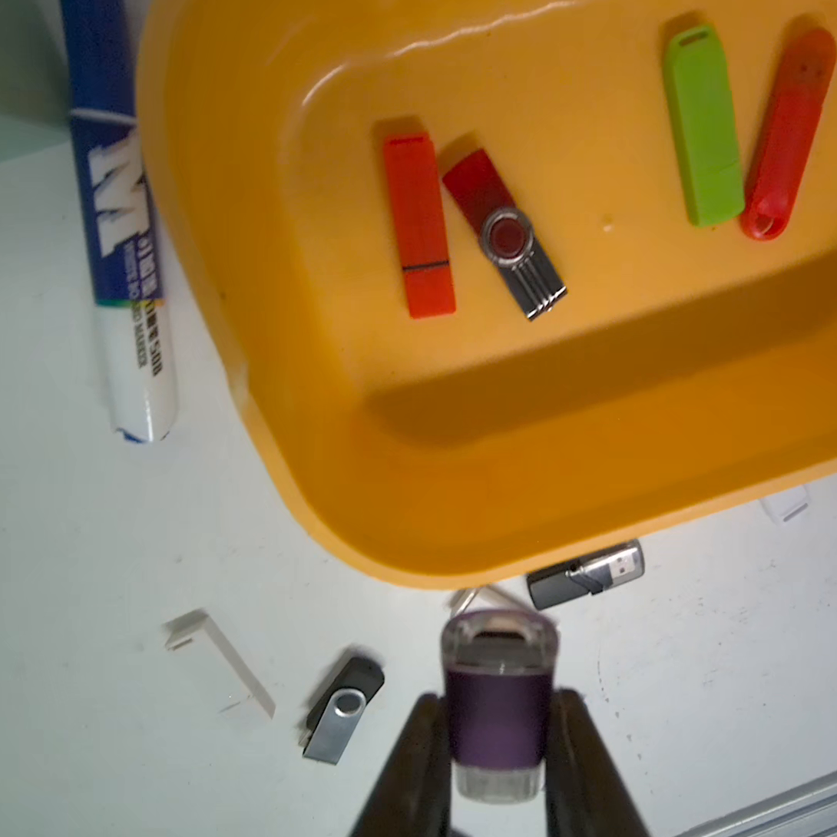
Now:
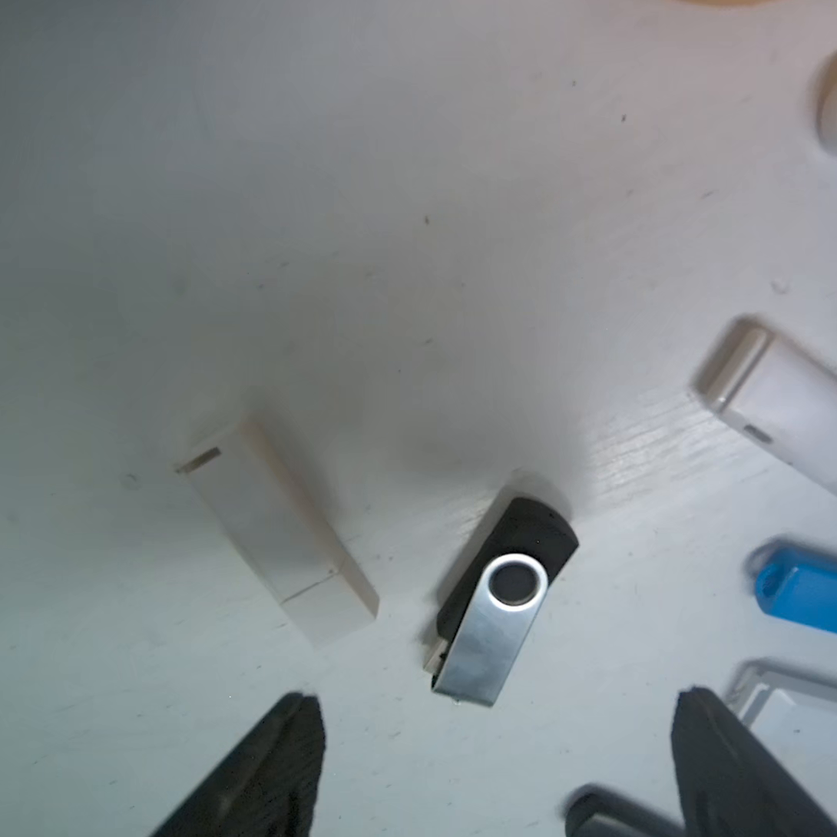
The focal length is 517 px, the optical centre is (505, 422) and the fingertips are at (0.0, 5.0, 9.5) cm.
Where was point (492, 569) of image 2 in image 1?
[336, 695]
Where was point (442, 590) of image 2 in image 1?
[311, 701]
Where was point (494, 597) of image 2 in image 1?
[337, 710]
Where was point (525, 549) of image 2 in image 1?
[354, 686]
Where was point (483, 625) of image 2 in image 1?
[331, 724]
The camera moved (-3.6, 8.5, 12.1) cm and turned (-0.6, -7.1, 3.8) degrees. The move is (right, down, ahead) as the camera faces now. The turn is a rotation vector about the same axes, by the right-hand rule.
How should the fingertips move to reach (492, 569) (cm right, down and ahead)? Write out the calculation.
In image 1: (336, 695)
Lens distortion: small, but non-square pixels can throw off triangulation
Depth by eye ≈ 12.1 cm
Right of the camera ≈ -0.3 cm
Down from the camera ≈ 3.2 cm
Offset = (right, down, depth) - fingertips = (-0.3, 3.2, 12.1) - (0.0, 5.0, 9.5) = (-0.3, -1.8, 2.6) cm
Would the fingertips close on that exact spot? no
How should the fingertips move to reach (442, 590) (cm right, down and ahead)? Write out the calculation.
In image 1: (311, 701)
Lens distortion: small, but non-square pixels can throw off triangulation
Depth by eye ≈ 13.4 cm
Right of the camera ≈ -1.6 cm
Down from the camera ≈ 4.1 cm
Offset = (right, down, depth) - fingertips = (-1.6, 4.1, 13.4) - (0.0, 5.0, 9.5) = (-1.6, -0.9, 3.9) cm
Would the fingertips close on that exact spot? no
